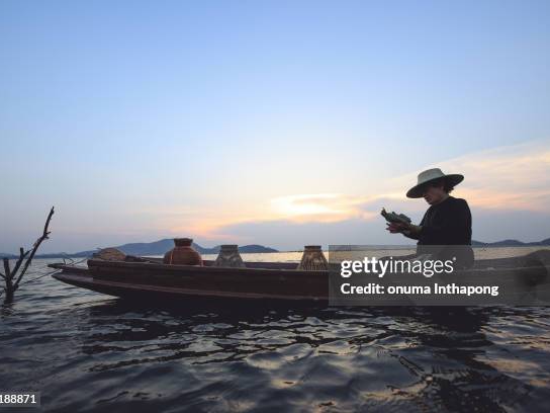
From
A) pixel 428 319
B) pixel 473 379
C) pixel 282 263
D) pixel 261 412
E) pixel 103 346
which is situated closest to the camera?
pixel 261 412

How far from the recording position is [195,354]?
193 inches

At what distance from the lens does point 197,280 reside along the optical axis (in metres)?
8.36

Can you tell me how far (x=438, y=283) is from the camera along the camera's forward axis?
740 centimetres

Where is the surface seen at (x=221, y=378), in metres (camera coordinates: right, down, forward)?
(-0.61, 1.98, 3.97)

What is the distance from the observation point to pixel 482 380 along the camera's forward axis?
3625 millimetres

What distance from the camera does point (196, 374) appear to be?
4.12 metres

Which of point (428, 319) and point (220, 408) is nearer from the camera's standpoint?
point (220, 408)

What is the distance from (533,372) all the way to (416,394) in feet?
5.36

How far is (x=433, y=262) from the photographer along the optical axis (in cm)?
716

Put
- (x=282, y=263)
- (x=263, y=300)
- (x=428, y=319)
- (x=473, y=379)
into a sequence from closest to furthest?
(x=473, y=379), (x=428, y=319), (x=263, y=300), (x=282, y=263)

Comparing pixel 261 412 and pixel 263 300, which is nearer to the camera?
pixel 261 412

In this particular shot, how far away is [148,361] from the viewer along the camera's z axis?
4621 mm

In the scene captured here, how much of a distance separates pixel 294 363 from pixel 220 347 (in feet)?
4.43

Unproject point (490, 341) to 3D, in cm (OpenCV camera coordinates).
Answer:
(319, 200, 513)

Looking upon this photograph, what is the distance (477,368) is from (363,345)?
1.56m

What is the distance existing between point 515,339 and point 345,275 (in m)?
3.30

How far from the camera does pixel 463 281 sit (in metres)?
7.33

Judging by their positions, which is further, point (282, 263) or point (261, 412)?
point (282, 263)

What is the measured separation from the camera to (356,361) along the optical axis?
14.4 feet

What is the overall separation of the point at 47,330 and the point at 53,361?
2425mm

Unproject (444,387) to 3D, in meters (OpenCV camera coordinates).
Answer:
(1.69, 1.80, 3.45)

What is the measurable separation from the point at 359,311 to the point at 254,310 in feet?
8.15
